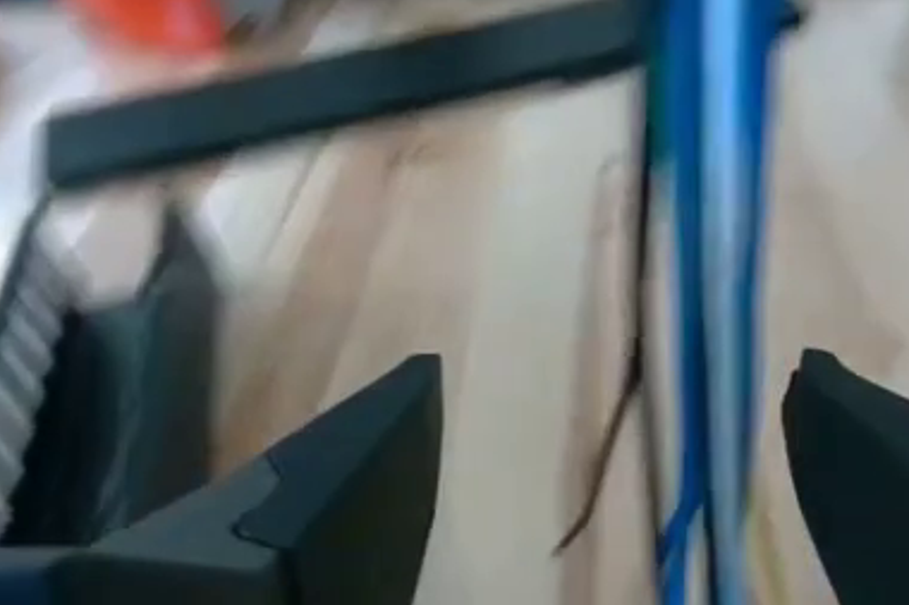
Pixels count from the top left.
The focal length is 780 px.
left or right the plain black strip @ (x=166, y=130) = left
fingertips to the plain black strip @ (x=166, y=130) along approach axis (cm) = 26.2
